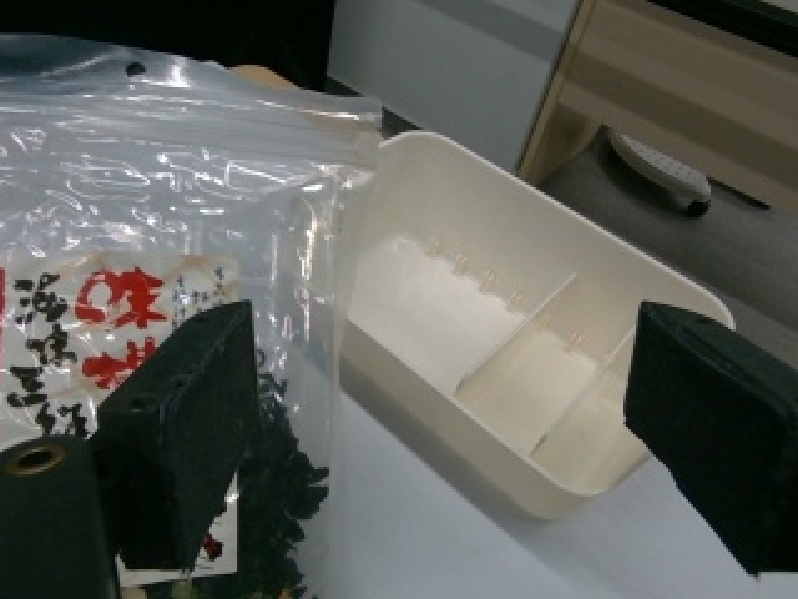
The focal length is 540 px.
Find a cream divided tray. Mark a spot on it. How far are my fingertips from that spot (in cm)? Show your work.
Where the fingertips would meet: pixel (440, 330), depth ≈ 11.2 cm
Cream divided tray: pixel (502, 290), depth ≈ 39.2 cm
Forward = object depth − fingertip depth = 39.2 − 11.2 = 28.0 cm
Right of the fingertips ≈ 6.7 cm
Down from the fingertips ≈ -1.2 cm
Total distance = √(forward² + right² + down²) = √(28.0² + 6.7² + (-1.2)²) = 28.8 cm
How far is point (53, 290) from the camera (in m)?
0.194
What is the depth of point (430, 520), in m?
0.278
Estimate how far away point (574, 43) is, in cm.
129.7
